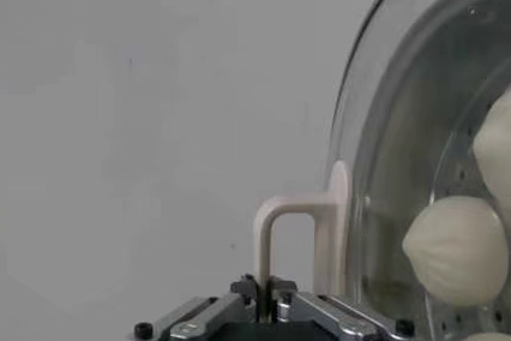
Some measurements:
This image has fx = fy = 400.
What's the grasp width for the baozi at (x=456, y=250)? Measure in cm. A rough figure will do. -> 6 centimetres
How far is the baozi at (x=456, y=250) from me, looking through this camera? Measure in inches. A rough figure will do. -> 10 inches
